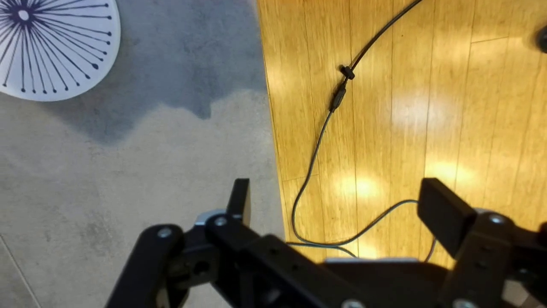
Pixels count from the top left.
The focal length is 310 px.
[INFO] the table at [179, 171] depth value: 0.248 metres.
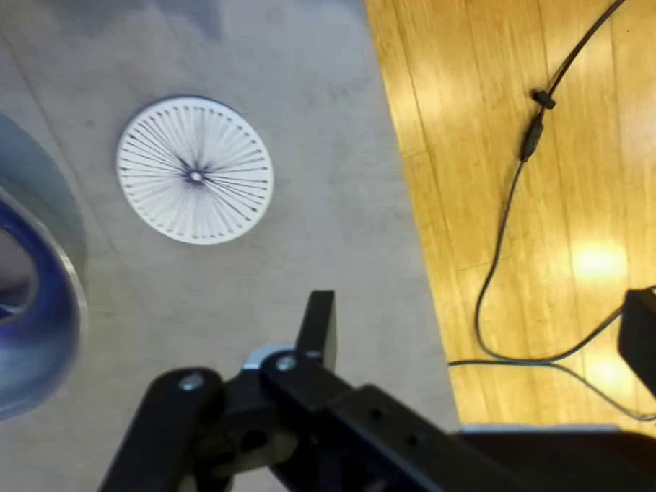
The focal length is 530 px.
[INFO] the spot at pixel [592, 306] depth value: 1.400 metres.
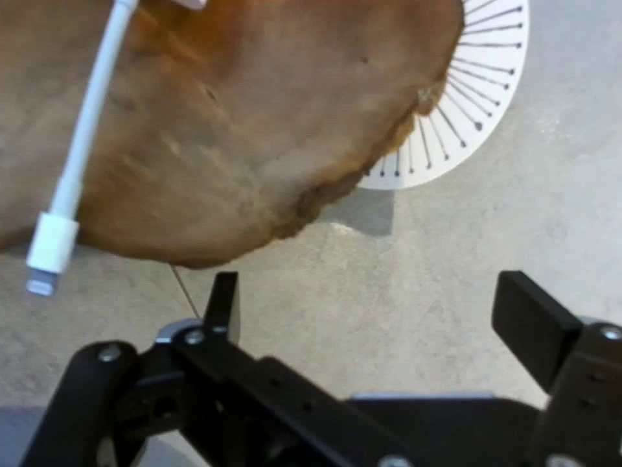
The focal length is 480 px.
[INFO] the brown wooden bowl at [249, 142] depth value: 0.135 metres.
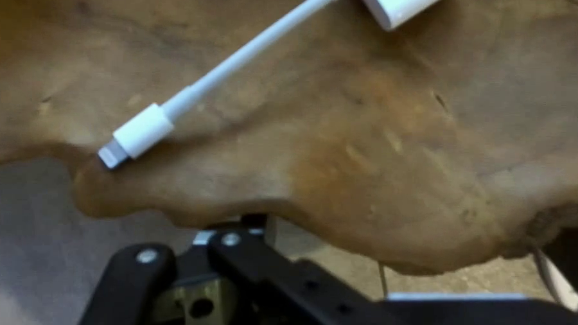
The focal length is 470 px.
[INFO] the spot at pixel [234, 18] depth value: 0.139 metres.
